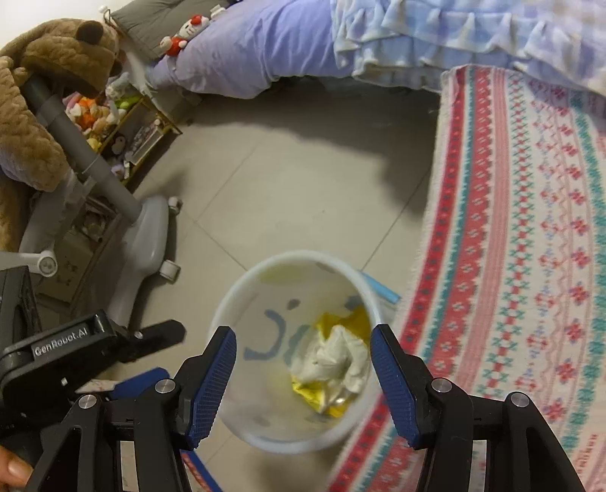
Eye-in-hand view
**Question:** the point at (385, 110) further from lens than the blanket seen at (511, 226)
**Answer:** Yes.

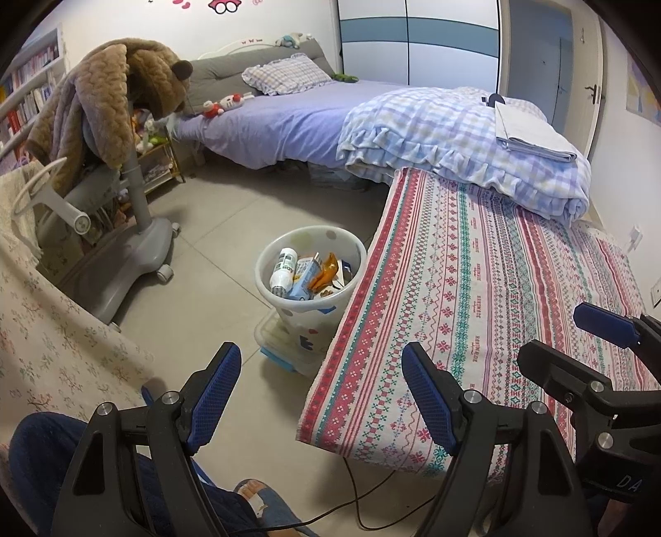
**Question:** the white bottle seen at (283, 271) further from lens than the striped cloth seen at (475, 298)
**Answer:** Yes.

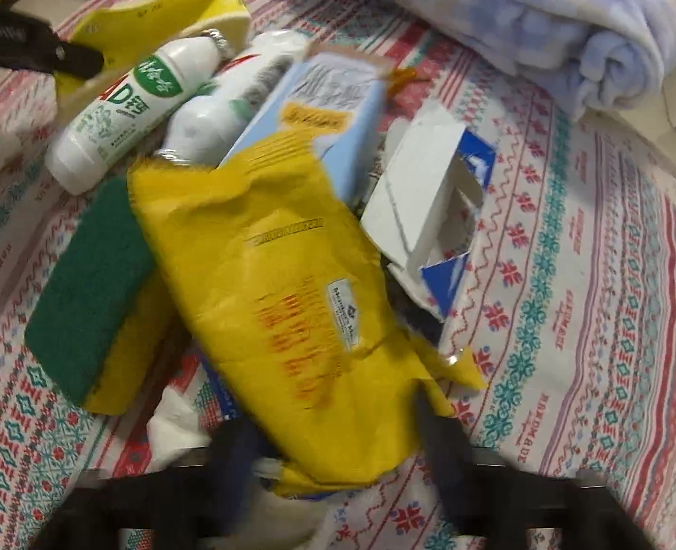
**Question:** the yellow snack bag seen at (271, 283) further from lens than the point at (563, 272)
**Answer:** No.

